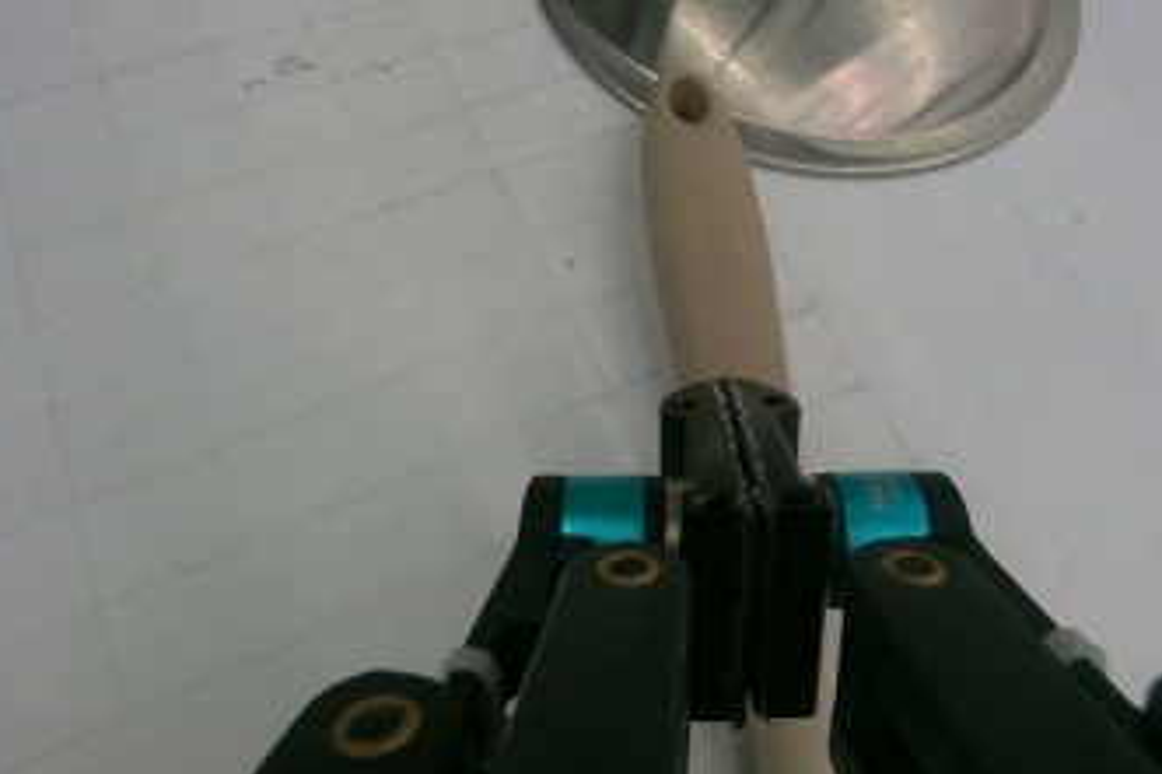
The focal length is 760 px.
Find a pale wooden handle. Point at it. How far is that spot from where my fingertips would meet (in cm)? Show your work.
Where the fingertips would meet: pixel (704, 463), depth ≈ 11.2 cm
Pale wooden handle: pixel (701, 218), depth ≈ 14.6 cm
Ahead = object depth - fingertip depth = 14.6 - 11.2 = 3.4 cm
Right of the fingertips ≈ 0.2 cm
Down from the fingertips ≈ -4.5 cm
Straight-line distance = √(ahead² + right² + down²) = √(3.4² + 0.2² + (-4.5)²) = 5.6 cm
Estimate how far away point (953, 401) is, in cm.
15.4
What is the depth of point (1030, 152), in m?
0.182
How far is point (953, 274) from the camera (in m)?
0.166
